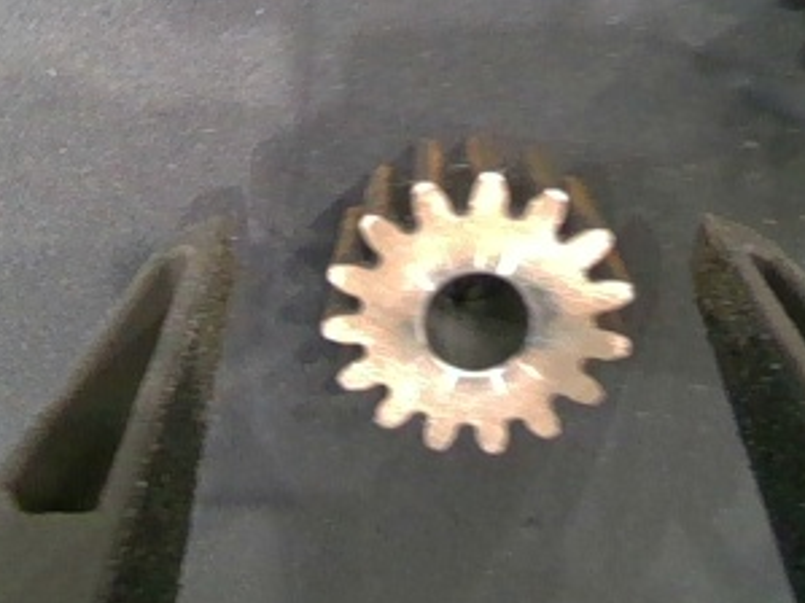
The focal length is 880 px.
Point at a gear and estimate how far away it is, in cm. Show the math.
Pixel: (480, 278)
Edge pixels: (333, 264), (617, 357)
Size in pixels = √((617 - 333)² + (357 - 264)²) = 299 px
Real size ≈ 3.9 cm
Depth = focal length · real size / size in pixels = 880 · 3.9 / 299 = 11.5 cm
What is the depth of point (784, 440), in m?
0.10
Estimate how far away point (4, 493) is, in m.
0.08
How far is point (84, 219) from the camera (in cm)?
14.1
